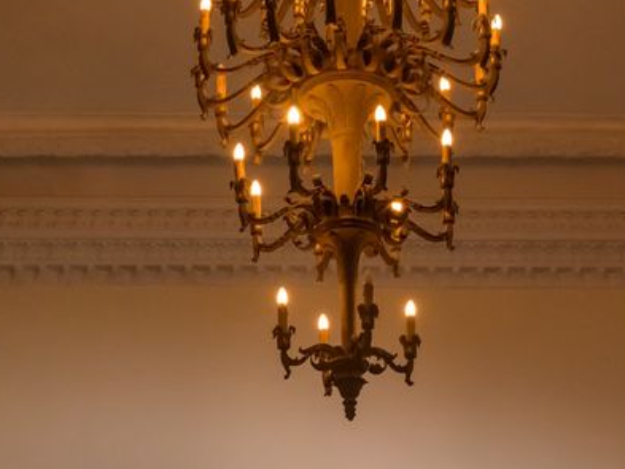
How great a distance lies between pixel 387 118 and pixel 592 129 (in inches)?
252

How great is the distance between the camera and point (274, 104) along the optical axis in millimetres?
7357

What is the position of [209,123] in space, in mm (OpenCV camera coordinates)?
(-839, -903, 13336)

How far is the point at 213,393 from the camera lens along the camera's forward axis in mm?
13445

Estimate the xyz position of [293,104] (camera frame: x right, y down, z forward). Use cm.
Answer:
(-8, -57, 716)

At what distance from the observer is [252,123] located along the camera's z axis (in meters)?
7.49

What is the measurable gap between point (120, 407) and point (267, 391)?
3.99ft

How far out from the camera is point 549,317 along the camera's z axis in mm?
13706

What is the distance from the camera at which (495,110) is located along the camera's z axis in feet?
42.7

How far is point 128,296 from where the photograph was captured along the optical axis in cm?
1383

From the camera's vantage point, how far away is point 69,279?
13872 millimetres

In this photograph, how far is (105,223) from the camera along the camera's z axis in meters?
13.8

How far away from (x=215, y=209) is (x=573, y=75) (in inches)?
128

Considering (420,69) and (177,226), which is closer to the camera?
(420,69)

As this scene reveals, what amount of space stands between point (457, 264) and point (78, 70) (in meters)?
3.63

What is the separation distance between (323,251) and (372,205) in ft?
1.01

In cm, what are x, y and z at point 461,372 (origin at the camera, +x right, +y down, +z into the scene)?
(124, 115, 1351)

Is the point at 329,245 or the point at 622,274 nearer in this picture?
the point at 329,245

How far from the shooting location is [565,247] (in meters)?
13.8

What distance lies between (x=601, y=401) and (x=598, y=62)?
2895 mm

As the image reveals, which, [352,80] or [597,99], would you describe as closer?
[352,80]
